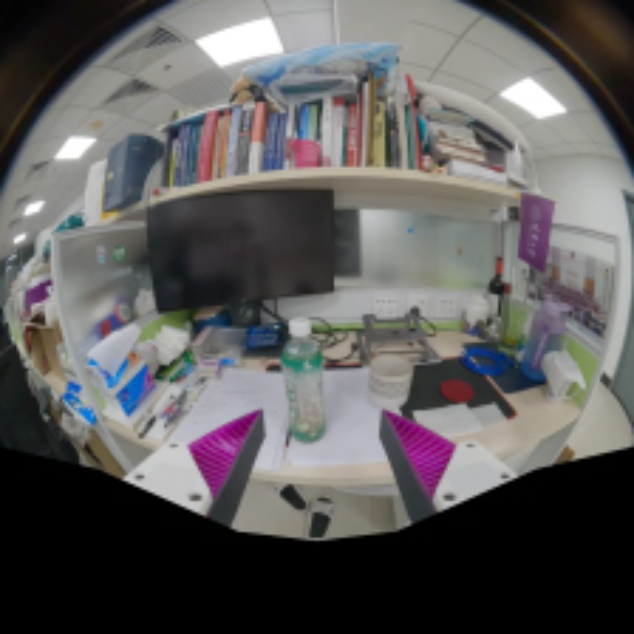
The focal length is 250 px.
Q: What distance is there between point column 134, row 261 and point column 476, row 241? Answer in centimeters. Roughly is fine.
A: Estimated: 111 cm.
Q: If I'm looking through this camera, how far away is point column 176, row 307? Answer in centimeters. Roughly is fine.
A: Close to 65 cm.
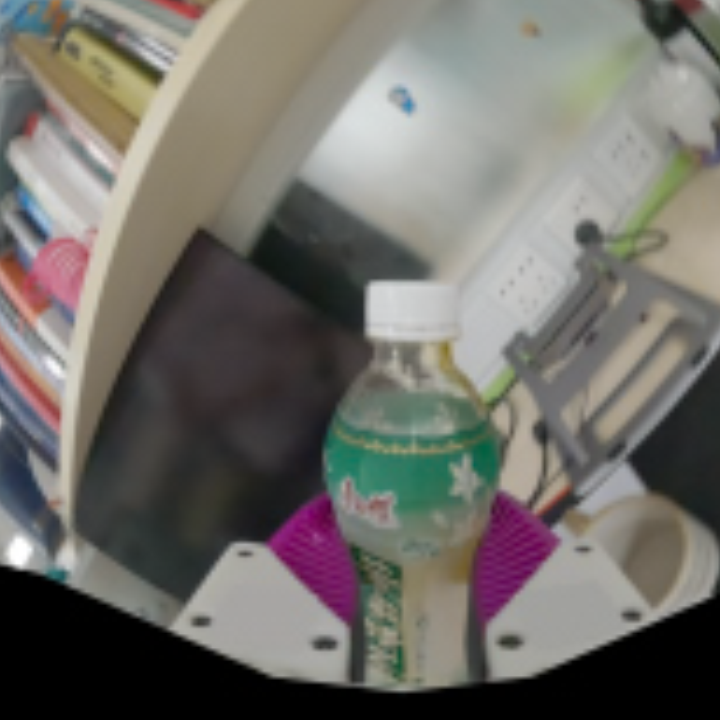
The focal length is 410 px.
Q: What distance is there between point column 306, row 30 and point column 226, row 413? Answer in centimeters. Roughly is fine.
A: Estimated: 45 cm.
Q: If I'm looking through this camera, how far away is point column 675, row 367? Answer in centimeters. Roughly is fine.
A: Close to 29 cm.
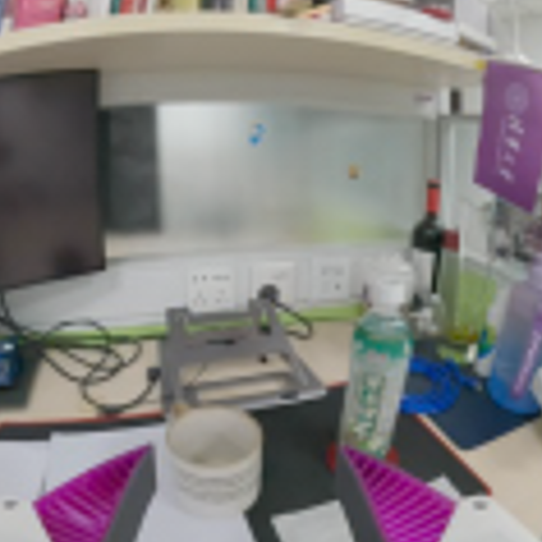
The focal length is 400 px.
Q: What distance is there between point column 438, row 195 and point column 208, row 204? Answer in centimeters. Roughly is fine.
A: Estimated: 44 cm.
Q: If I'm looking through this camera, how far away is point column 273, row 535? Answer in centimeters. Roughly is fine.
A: Close to 32 cm.
